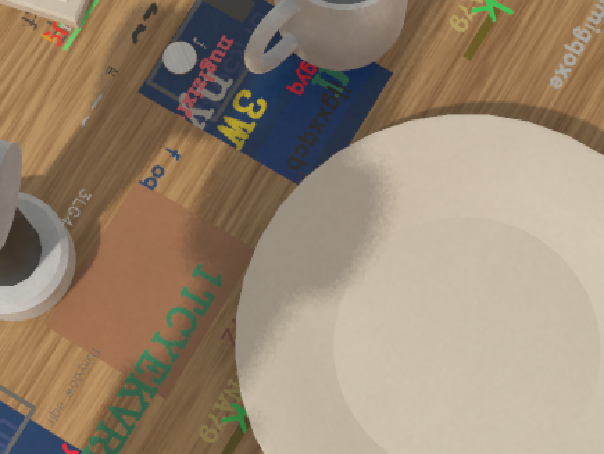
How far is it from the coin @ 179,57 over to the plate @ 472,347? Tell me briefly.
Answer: The real-world distance between the coin @ 179,57 and the plate @ 472,347 is approximately 243 mm.
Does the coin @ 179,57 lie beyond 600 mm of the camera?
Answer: yep
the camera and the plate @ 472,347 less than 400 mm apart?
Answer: nope
